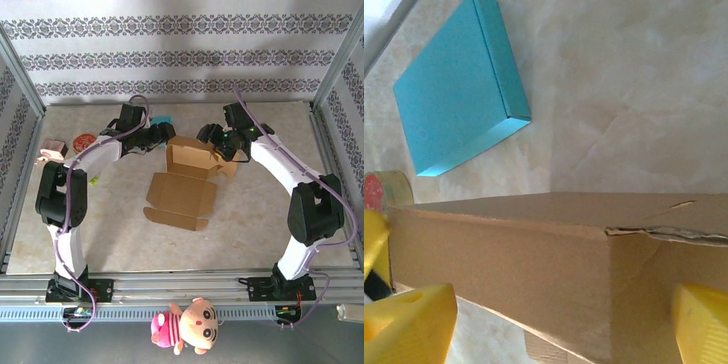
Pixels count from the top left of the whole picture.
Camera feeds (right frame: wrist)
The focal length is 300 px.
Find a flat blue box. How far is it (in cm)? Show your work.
Position in the image: (459, 84)
Endpoints: (438, 30), (477, 154)
Size in pixels = √((477 - 438)² + (154 - 30)²) = 130 px
Actual size ≈ 13.7 cm
Distance = focal length · actual size / size in pixels = 300 · 13.7 / 130 = 31.6 cm
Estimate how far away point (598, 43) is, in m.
0.241
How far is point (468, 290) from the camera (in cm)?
12.9
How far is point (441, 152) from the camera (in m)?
0.348
